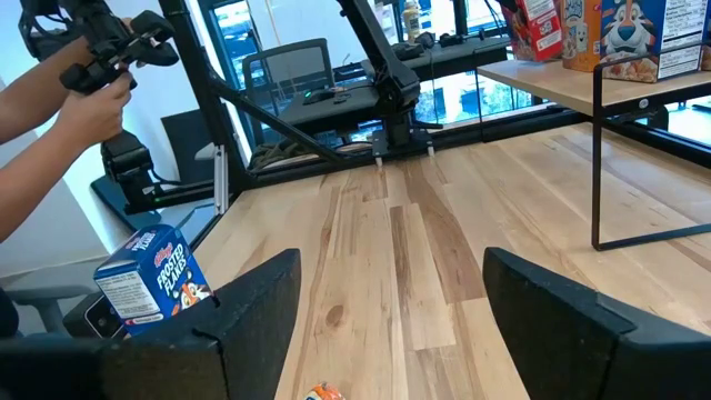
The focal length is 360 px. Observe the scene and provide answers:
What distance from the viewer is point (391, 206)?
56.2cm

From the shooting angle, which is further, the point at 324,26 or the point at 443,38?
the point at 324,26

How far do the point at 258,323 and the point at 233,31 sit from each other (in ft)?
12.695

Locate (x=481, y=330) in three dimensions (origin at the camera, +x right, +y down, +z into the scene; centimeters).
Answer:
(10.1, 11.1, 30.6)

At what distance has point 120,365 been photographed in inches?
1.52

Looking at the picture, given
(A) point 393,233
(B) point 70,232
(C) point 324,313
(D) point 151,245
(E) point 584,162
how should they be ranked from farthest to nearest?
(B) point 70,232
(E) point 584,162
(A) point 393,233
(C) point 324,313
(D) point 151,245

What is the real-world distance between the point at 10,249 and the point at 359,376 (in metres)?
3.609

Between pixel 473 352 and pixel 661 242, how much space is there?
0.753 ft

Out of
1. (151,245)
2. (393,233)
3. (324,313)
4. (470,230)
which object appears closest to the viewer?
(151,245)

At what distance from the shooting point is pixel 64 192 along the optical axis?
257.1 cm

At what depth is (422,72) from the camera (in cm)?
107.0

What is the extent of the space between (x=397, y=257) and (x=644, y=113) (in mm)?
284

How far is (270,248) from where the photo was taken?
52.4 cm

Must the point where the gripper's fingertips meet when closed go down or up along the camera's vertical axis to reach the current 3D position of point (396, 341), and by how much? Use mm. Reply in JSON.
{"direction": "down", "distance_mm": 105}

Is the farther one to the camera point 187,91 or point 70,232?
point 187,91

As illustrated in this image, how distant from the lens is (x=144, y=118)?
11.124 feet

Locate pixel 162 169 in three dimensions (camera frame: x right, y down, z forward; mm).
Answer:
(-1963, -302, 3515)

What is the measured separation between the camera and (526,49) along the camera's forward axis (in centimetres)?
55.7

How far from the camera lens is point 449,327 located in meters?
0.316

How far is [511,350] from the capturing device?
9.0cm

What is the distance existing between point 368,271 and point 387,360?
131mm

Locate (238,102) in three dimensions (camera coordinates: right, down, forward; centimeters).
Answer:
(-24.8, -19.4, 71.5)

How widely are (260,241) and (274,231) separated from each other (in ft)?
0.100

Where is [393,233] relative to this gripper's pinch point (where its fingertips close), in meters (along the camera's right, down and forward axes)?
(0.031, 0.026, 0.374)

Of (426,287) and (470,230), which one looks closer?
(426,287)

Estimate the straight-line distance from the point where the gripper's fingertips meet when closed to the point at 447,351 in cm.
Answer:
22.1

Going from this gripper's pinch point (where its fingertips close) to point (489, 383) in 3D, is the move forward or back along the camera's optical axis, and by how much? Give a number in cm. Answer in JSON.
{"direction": "forward", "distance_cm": 15.1}
